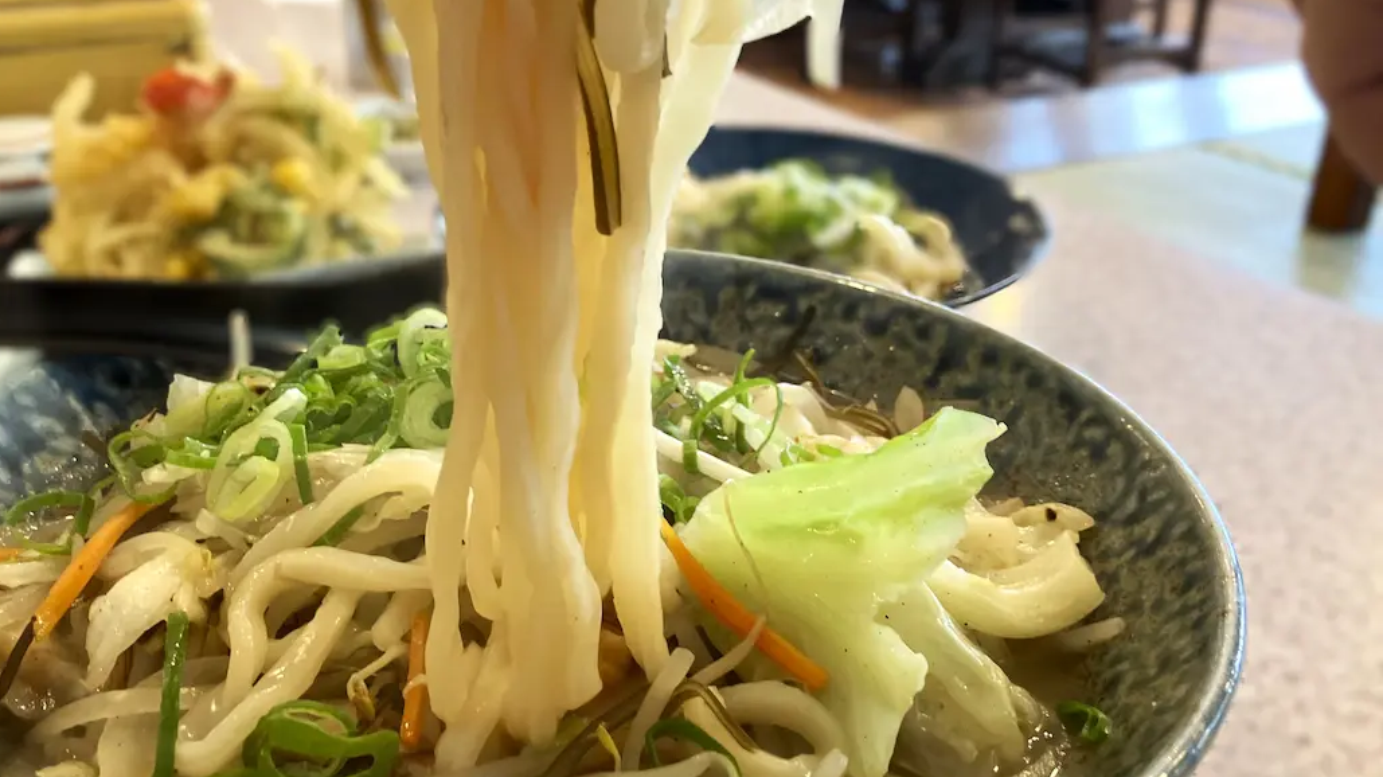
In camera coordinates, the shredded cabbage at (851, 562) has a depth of 25.5 centimetres.
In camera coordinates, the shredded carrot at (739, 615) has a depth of 26.1 centimetres.
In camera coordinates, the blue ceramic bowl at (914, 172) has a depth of 50.1 centimetres.
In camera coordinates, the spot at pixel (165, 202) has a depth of 49.0 centimetres.
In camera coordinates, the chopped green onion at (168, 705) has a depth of 25.6 centimetres.
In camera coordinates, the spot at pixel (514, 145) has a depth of 24.0 centimetres.
